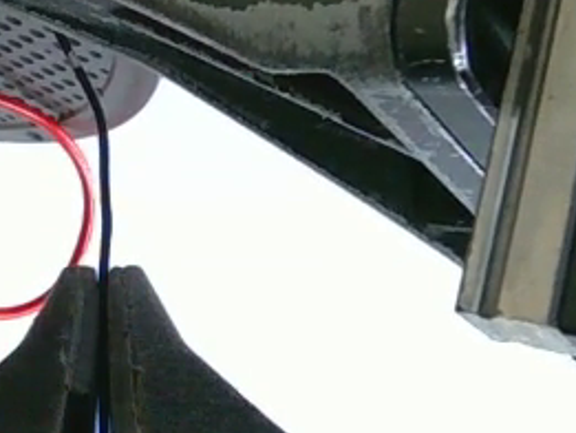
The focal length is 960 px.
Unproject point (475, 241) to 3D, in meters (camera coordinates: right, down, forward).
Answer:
(0.013, 0.002, 0.070)

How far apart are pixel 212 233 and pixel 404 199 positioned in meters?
0.48

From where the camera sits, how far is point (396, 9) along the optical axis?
7.2 centimetres

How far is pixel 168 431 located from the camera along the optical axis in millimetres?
81

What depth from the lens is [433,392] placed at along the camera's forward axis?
2.056 feet

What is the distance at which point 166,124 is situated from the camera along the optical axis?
1.973ft

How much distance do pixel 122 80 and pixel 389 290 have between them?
0.48m

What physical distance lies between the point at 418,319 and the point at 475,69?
563 mm

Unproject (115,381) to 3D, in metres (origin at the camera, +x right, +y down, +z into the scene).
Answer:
(-0.017, 0.016, 0.094)

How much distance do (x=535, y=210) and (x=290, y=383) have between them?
1.804 feet

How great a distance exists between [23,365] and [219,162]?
0.51m

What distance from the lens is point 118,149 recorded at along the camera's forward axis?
1.942 ft

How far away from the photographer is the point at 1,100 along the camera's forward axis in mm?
181

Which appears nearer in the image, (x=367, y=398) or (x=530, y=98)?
(x=530, y=98)

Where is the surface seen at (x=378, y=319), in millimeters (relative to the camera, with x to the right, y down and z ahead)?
(53, 64, 623)

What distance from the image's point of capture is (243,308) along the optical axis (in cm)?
60.6

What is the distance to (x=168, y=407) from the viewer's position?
8.7cm

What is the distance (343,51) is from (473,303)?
2.1 centimetres

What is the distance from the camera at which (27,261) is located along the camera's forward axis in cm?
57.6
